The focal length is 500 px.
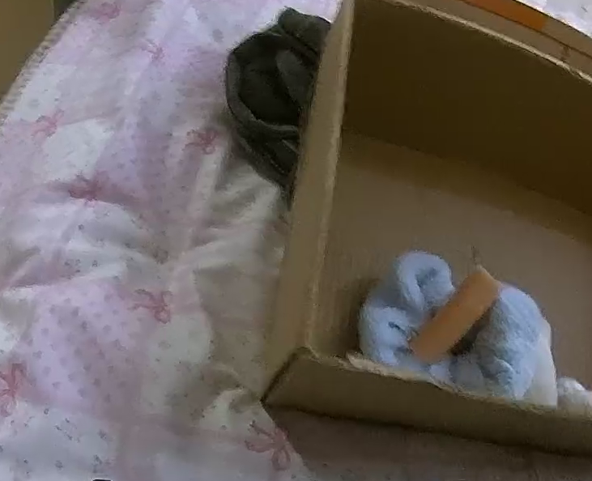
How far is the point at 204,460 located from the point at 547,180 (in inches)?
10.93

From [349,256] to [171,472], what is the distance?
0.475 ft

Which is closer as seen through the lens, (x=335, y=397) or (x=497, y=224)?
(x=335, y=397)

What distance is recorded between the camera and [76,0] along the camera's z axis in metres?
0.46

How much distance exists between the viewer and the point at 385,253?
0.27 m

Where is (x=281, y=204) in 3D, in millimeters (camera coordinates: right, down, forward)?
(-9, -22, 301)

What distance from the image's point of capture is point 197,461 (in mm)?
190

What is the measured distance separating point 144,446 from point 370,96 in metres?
0.22

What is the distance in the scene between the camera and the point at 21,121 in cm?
32.1

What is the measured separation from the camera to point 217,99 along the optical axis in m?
0.35

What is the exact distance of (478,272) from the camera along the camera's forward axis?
216 millimetres

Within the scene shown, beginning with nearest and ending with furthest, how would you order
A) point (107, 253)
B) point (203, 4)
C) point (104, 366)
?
point (104, 366), point (107, 253), point (203, 4)

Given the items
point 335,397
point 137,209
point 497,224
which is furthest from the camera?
point 497,224

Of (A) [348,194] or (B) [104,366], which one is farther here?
(A) [348,194]

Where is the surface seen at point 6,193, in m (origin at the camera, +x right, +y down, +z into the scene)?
(-0.187, -0.039, 0.289)

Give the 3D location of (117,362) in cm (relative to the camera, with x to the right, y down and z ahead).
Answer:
(-8.0, 5.2, 20.8)

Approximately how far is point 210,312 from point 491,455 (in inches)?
6.18

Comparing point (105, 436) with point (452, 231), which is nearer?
point (105, 436)

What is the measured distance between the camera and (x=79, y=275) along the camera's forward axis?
0.24m

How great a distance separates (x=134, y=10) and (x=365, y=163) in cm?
24.0

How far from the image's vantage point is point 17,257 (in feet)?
0.81

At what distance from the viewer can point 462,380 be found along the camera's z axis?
0.719ft

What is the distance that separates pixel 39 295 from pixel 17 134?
15.6cm
